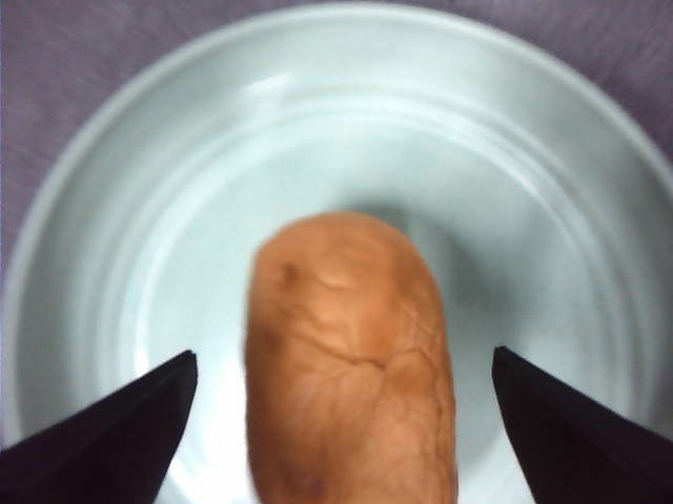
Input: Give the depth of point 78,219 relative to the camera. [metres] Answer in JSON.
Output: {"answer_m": 0.144}
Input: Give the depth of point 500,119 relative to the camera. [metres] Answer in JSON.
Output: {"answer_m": 0.132}
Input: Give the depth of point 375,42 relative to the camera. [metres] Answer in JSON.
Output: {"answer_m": 0.131}
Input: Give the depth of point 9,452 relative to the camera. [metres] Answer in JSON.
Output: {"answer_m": 0.076}
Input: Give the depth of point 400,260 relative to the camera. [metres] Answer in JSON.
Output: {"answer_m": 0.112}
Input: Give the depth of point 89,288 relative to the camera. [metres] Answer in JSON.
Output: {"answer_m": 0.149}
